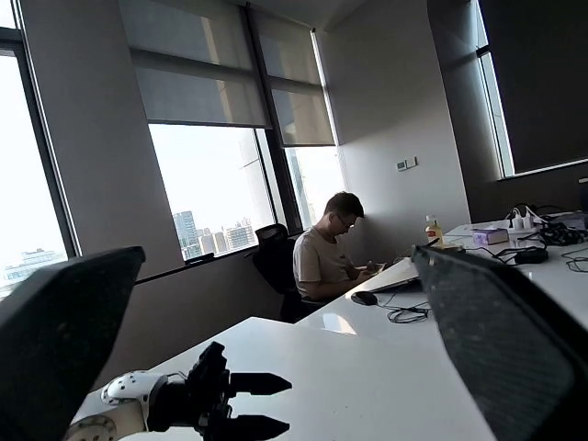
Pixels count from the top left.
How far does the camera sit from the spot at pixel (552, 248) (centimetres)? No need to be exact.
Approximately 101 cm.
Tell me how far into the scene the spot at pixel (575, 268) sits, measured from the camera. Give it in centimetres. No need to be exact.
Approximately 79 cm.
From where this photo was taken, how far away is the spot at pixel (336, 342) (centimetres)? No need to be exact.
Approximately 73 cm.
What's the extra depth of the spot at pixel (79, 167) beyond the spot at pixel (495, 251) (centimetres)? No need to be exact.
Approximately 38 cm.
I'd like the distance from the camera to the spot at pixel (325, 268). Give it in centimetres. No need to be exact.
Approximately 150 cm.
